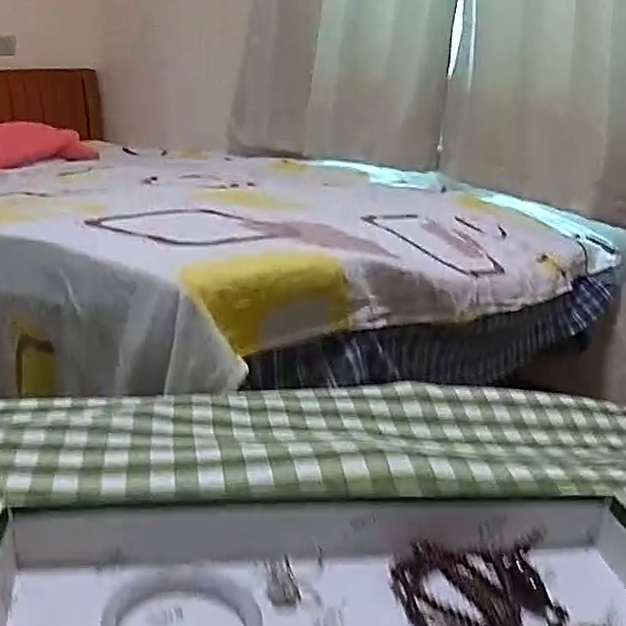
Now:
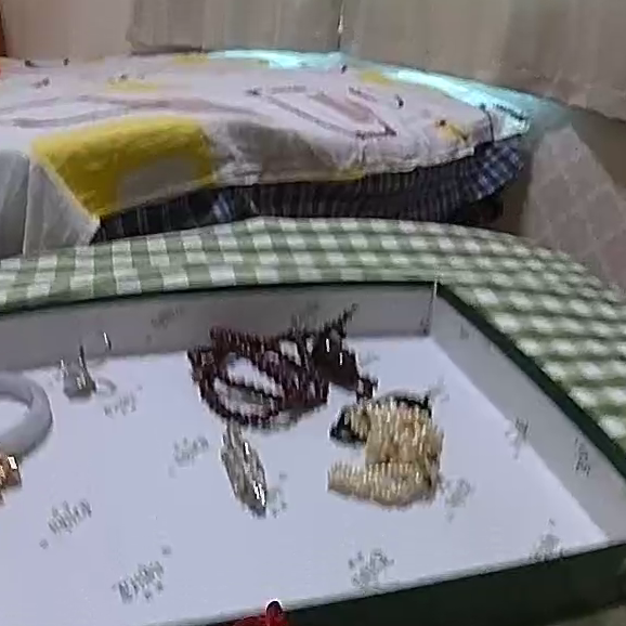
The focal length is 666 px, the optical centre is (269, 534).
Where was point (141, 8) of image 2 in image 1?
[242, 106]
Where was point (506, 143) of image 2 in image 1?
[599, 277]
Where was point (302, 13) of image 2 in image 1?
[404, 129]
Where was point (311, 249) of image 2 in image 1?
[461, 424]
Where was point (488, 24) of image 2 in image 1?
[585, 153]
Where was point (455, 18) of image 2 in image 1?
[554, 145]
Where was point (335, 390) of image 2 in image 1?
[527, 615]
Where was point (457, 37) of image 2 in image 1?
[555, 165]
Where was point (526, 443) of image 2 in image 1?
out of view
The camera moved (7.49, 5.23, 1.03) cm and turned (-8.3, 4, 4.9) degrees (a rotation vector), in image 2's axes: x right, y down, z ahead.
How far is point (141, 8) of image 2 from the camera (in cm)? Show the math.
In image 1: (242, 106)
Lens distortion: too large to triangulate
Estimated depth ≈ 166.3 cm
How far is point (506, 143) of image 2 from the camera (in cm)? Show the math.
In image 1: (599, 277)
Lens distortion: too large to triangulate
Estimated depth ≈ 131.6 cm
